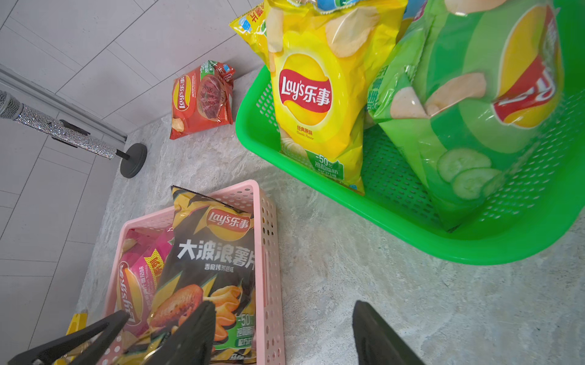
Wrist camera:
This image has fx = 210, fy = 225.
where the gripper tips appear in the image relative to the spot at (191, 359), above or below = Above
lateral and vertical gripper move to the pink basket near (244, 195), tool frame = Left: 7 centimeters and down: 7 centimeters
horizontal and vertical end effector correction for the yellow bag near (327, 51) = Right: 4 centimeters and up: 11 centimeters
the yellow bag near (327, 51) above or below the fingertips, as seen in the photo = Above
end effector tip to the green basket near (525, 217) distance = 20 centimeters
